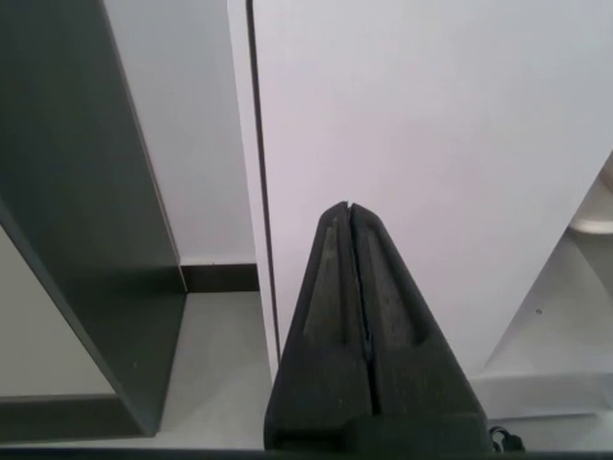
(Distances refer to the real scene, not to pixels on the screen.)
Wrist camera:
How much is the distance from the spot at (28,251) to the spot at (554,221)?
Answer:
Going straight from the spot at (28,251) to the spot at (554,221) covers 15.3 inches.
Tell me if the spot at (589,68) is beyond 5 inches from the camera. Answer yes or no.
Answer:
Yes.
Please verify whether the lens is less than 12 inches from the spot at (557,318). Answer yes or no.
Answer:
No.
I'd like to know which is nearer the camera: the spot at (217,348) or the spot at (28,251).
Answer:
Of the spot at (217,348) and the spot at (28,251), the one in front from the camera's view is the spot at (28,251).
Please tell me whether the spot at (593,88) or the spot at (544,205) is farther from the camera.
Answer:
From the camera's viewpoint, the farther of the spot at (593,88) and the spot at (544,205) is the spot at (544,205).
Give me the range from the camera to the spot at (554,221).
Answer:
The z-distance from the camera to the spot at (554,221) is 12.2 inches.
